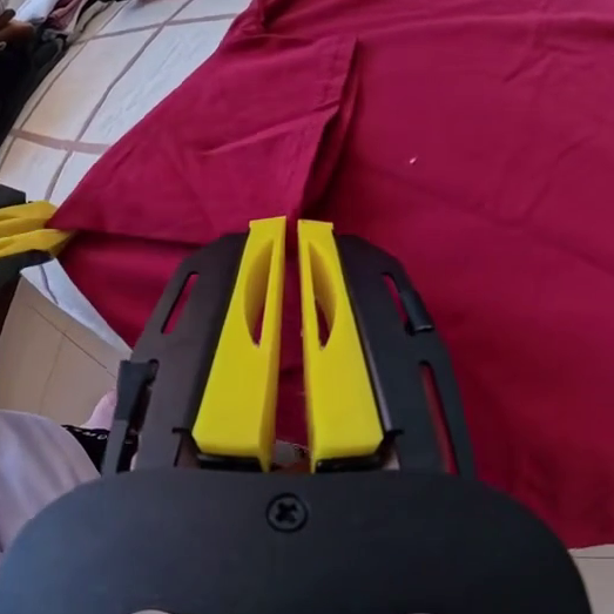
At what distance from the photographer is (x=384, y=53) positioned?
201 millimetres

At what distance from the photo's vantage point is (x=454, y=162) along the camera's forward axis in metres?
0.174

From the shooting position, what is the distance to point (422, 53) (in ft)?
0.638

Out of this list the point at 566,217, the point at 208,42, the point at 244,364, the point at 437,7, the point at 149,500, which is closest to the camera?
the point at 149,500

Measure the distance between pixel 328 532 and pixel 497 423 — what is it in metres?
0.144

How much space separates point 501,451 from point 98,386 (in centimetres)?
110.6

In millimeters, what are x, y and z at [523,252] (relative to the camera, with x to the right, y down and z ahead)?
(120, -26, 157)

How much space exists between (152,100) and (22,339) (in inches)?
51.12

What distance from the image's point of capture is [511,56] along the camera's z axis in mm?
178

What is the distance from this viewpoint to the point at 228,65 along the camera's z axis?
224mm

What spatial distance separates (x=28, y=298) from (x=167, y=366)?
1.474 meters

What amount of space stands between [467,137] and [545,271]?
9.5 cm

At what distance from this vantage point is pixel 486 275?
16.1cm

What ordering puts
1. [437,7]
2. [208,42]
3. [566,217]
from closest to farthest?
[566,217] < [437,7] < [208,42]

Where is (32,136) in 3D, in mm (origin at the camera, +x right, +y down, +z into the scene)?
(-367, -214, 300)

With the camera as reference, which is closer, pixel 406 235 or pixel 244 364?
pixel 244 364

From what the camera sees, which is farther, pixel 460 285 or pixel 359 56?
pixel 359 56

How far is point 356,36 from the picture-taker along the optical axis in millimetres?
207

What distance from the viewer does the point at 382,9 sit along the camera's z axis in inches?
8.44

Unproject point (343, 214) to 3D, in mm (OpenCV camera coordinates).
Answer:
(21, -53, 183)

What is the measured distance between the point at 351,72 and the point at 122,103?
236mm

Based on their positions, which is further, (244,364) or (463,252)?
(463,252)

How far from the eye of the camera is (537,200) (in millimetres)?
159
